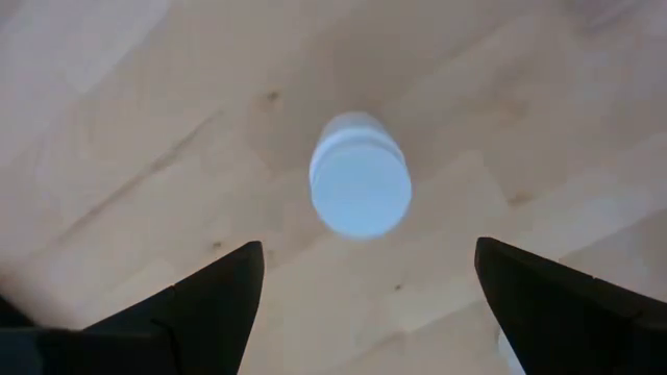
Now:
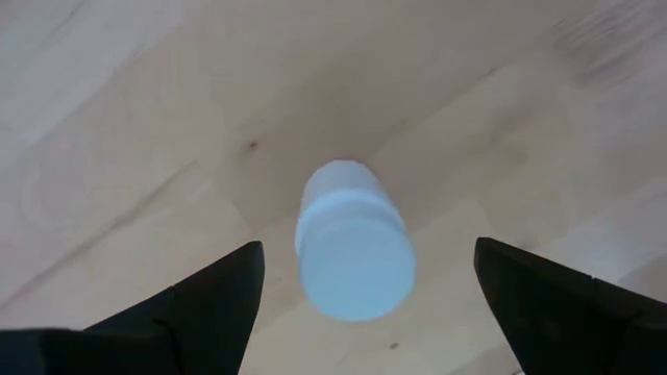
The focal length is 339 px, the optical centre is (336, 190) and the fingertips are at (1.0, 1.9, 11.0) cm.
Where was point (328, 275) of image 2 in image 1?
[335, 194]
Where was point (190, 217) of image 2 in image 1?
[216, 162]
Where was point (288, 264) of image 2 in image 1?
[304, 202]
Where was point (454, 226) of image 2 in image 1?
[456, 179]
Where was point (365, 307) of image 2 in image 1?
[365, 225]
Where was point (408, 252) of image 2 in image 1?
[403, 179]
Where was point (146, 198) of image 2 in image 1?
[177, 146]
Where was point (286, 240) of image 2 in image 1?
[302, 182]
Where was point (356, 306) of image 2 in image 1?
[358, 223]
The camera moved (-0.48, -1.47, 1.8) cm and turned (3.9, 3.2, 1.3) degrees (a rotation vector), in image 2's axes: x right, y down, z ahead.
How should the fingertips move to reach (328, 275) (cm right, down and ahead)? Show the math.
In image 1: (335, 194)
Lens distortion: small
Corrected for the turn = (335, 194) rotated by (-3.9, -3.2, -1.3) degrees = (316, 217)
Disparity in y = 217 - 275 = -58 px
Pixels from centre = 217 - 190 = 27 px
Depth = (focal length * move down - pixels from centre * move ahead) / disparity = (339 * (-1.47) - 27 * 1.8) / (-58) = (-498.33 - 48.6) / (-58) = -546.93 / (-58) = 9.4 cm
Right of the camera = (x - centre x) * depth / focal length = (328 - 336) * 9.4 / 339 = -0.2 cm
Down from the camera = (y - centre y) * depth / focal length = (275 - 190) * 9.4 / 339 = 2.4 cm
From the fingertips = (right, down, depth) - fingertips = (-0.2, 2.4, 9.4) - (1.0, 1.9, 11.0) = (-1.2, 0.5, -1.6) cm
If I closed now, would that point be between the fingertips? yes
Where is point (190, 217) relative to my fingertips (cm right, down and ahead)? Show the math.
In image 1: (216, 162)
Lens distortion: small
Corrected for the turn = (216, 162) rotated by (-3.9, -3.2, -1.3) degrees = (194, 188)
Disparity in y = 188 - 217 = -29 px
Pixels from centre = 188 - 190 = -2 px
Depth = (focal length * move down - pixels from centre * move ahead) / disparity = (339 * (-1.47) - (-2) * 1.8) / (-29) = (-498.33 - (-3.6)) / (-29) = -494.73 / (-29) = 17.1 cm
Right of the camera = (x - centre x) * depth / focal length = (190 - 336) * 17.1 / 339 = -7.4 cm
Down from the camera = (y - centre y) * depth / focal length = (217 - 190) * 17.1 / 339 = 1.4 cm
From the fingertips = (right, down, depth) - fingertips = (-7.4, 1.4, 17.1) - (1.0, 1.9, 11.0) = (-8.4, -0.5, 6.1) cm
If I closed now, would that point be between the fingertips? no
